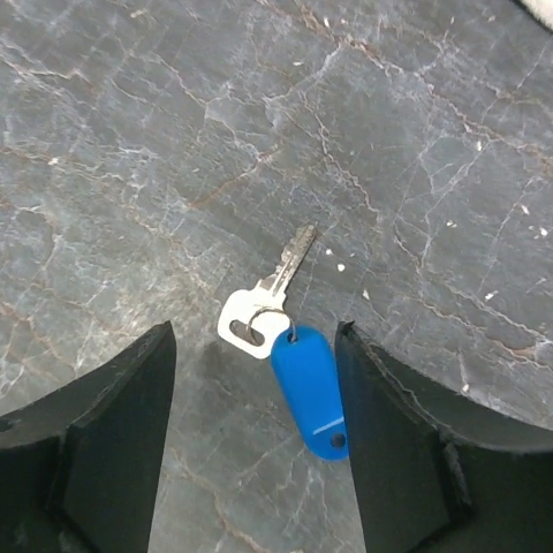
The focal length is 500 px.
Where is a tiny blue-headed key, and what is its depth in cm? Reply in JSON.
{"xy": [301, 356], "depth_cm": 17.6}
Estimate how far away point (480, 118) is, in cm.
19.4
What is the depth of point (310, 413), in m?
0.173
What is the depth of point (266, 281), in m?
0.188
